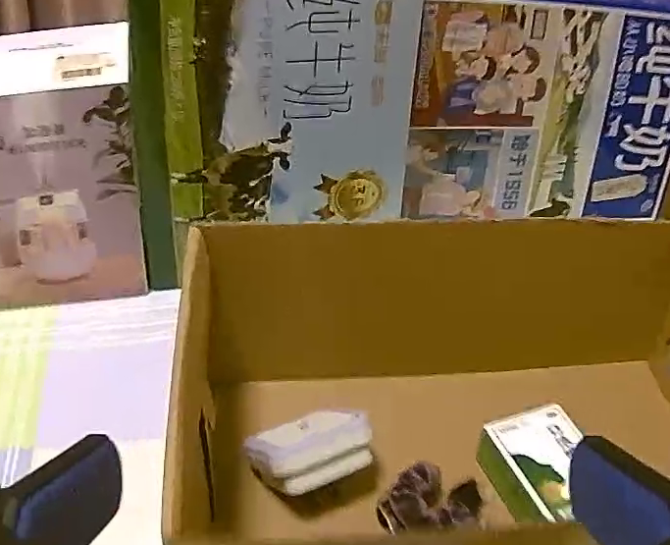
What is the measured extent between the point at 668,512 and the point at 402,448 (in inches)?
14.44

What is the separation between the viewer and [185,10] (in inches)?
17.33

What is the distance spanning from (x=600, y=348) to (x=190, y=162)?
32.5 cm

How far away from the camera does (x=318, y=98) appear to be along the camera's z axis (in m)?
0.51

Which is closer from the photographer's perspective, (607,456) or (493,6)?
(607,456)

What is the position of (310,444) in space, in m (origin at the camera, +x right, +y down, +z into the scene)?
(-0.014, 0.095, 0.400)

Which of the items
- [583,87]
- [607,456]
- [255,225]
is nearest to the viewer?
[607,456]

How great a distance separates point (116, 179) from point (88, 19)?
96.0cm

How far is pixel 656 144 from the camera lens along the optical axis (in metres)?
0.63

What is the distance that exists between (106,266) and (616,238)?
0.37 metres

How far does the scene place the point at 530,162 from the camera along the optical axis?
624 mm

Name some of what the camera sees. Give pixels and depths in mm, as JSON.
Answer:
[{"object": "white plug", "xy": [308, 451], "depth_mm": 395}, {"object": "box", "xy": [468, 272], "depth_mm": 453}, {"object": "green carton", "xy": [527, 463], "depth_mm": 409}]

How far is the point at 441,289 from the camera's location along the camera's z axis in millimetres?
460

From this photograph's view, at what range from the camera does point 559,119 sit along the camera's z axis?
23.73 inches

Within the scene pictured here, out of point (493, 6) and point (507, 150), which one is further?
point (507, 150)

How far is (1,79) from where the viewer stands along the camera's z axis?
452 millimetres

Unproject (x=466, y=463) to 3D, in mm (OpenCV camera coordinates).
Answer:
(83, 120, 448)

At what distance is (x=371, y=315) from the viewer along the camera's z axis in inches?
18.38
